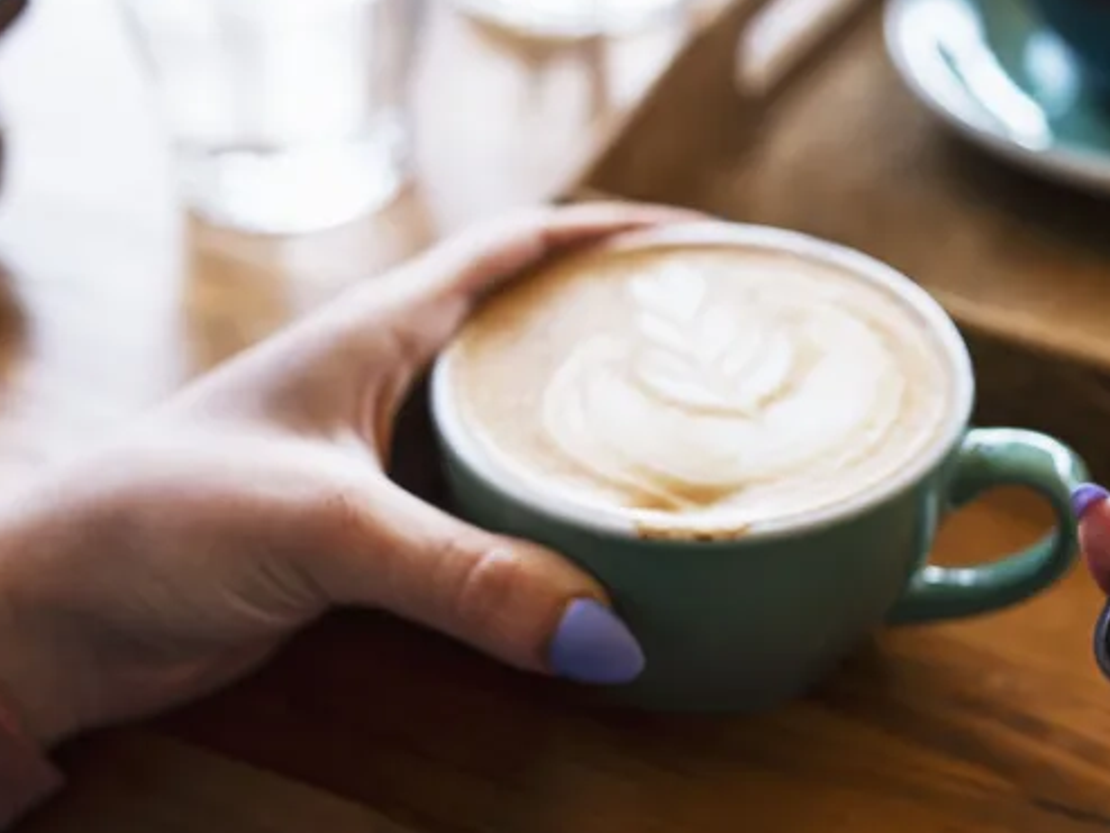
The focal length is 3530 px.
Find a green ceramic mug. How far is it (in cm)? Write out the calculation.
Location: (783, 560)
Edge pixels: (463, 517), (1072, 510)
Size in the image = sqrt((1072 - 463)**2 + (517 - 510)**2) = 609 px
Physical size ~ 11.4 cm
Distance = focal length * physical size / size in the image = 3530 * 11.4 / 609 = 66.1 cm
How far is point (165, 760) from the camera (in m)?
0.692
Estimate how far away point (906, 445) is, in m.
0.666
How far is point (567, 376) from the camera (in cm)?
68.9
